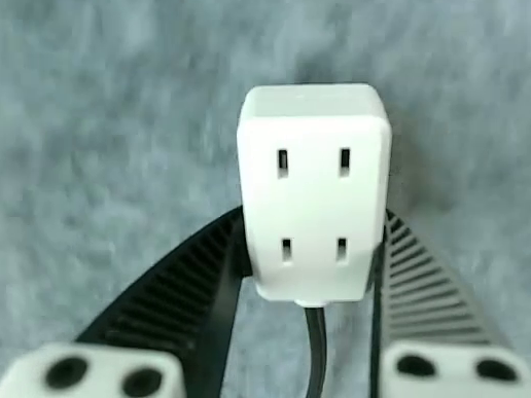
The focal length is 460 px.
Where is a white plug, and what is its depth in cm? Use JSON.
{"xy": [314, 141], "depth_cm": 9.4}
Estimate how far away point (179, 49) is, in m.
0.108
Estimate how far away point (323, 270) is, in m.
0.111
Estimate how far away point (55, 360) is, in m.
0.074
